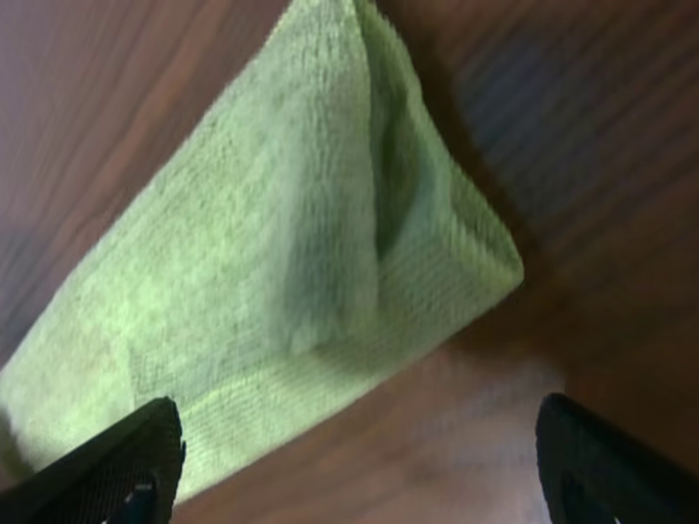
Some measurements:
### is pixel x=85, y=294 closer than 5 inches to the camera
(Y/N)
N

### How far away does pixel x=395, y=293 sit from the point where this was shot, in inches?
4.3 inches

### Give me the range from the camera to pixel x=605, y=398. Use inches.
3.9 inches

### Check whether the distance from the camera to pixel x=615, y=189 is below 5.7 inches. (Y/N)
Y

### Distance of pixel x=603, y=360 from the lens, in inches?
3.9 inches

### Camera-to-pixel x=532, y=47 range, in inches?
4.2 inches

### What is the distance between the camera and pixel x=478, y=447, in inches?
4.6 inches

